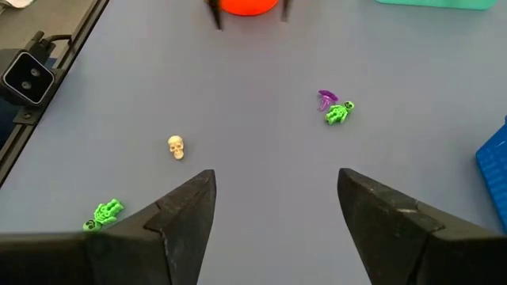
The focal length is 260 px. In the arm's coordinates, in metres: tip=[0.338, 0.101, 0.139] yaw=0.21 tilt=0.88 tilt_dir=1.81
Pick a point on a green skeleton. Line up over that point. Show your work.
Green skeleton: at (338, 111)
Where the gripper would land: (269, 238)
Gap right in the image ≈ 0.077 m
Gap up in the image ≈ 0.127 m
Image right, in the arm's axes = (cos(yaw), sin(yaw)) = (cos(0.21), sin(0.21)) = (0.978, 0.208)
Image up, in the arm's axes = (-sin(yaw), cos(yaw)) = (-0.208, 0.978)
Move = gap right * image right + gap up * image up = 0.077 * (0.978, 0.208) + 0.127 * (-0.208, 0.978) = (0.049, 0.140) m
Goal = tip + move = (0.338, 0.101) + (0.049, 0.140) = (0.387, 0.241) m
Distance to move = sqrt(0.049^2 + 0.140^2) = 0.148 m
Lined up before moving (within 0.02 m)? 0.148 >= 0.02, so no
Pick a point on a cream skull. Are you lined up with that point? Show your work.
Cream skull: at (175, 142)
Where the gripper would land: (269, 238)
Gap right in the image ≈ -0.092 m
Gap up in the image ≈ 0.089 m
Image right, in the arm's axes = (cos(yaw), sin(yaw)) = (cos(0.21), sin(0.21)) = (0.978, 0.208)
Image up, in the arm's axes = (-sin(yaw), cos(yaw)) = (-0.208, 0.978)
Move = gap right * image right + gap up * image up = -0.092 * (0.978, 0.208) + 0.089 * (-0.208, 0.978) = (-0.108, 0.068) m
Goal = tip + move = (0.338, 0.101) + (-0.108, 0.068) = (0.230, 0.169) m
Distance to move = sqrt((-0.108)^2 + 0.068^2) = 0.128 m
Lined up (within 0.02 m)? 0.128 >= 0.02, so no
